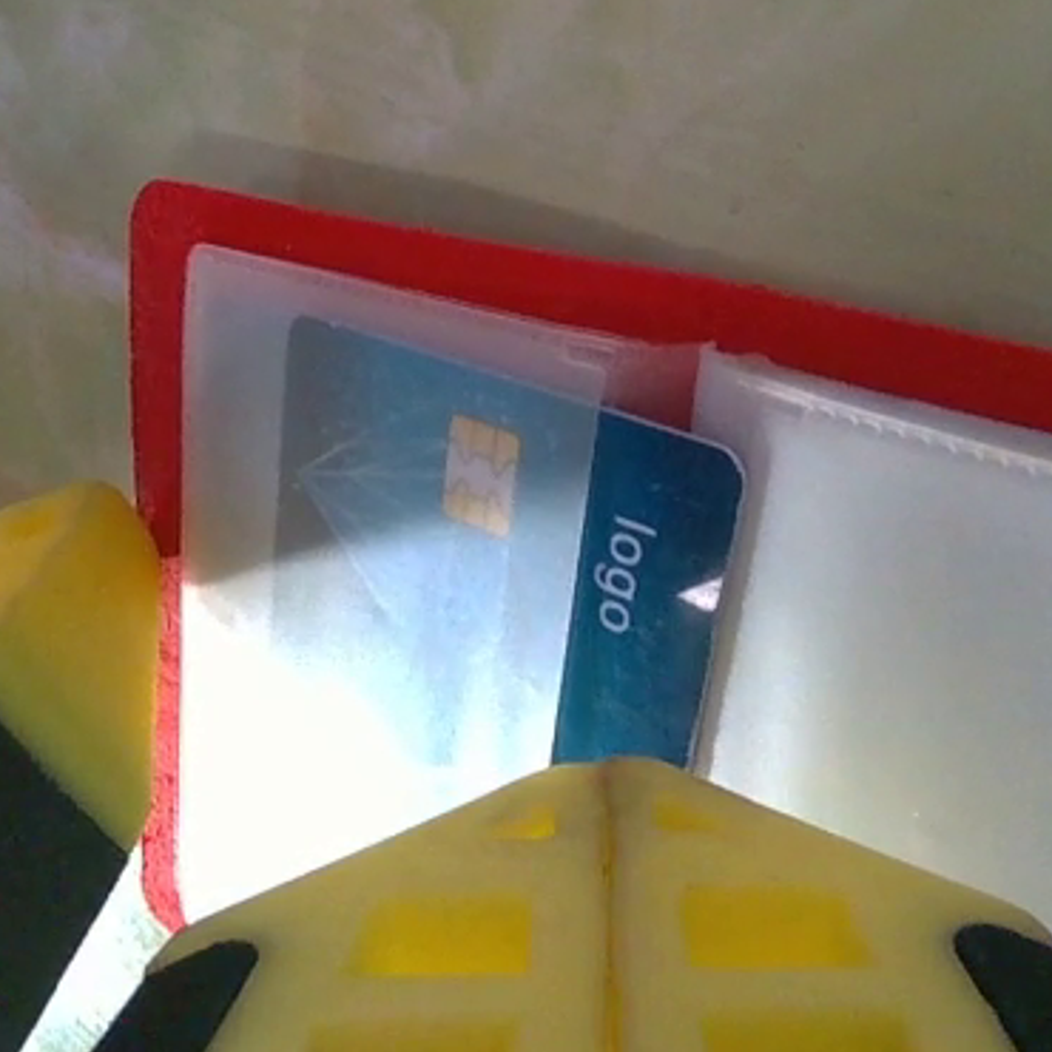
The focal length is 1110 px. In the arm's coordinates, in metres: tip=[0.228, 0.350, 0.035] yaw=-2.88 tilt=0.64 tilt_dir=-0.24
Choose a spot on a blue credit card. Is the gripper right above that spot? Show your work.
Blue credit card: at (504, 550)
Where the gripper would land: (698, 739)
Error right in the image ≈ -0.022 m
Error up in the image ≈ 0.016 m
Image right, in the arm's axes = (cos(yaw), sin(yaw)) = (cos(-2.88), sin(-2.88)) = (-0.966, -0.259)
Image up, in the arm's axes = (-sin(yaw), cos(yaw)) = (0.259, -0.966)
Move = error right × image right + error up × image up = -0.022 × (-0.966, -0.259) + 0.016 × (0.259, -0.966) = (0.025, -0.010) m
Goal = tip + move = (0.228, 0.350) + (0.025, -0.010) = (0.253, 0.340) m
Length of the move = √(0.025² + (-0.010)²) = 0.027 m
Lined up (within 0.02 m)? 0.027 ≥ 0.02, so no
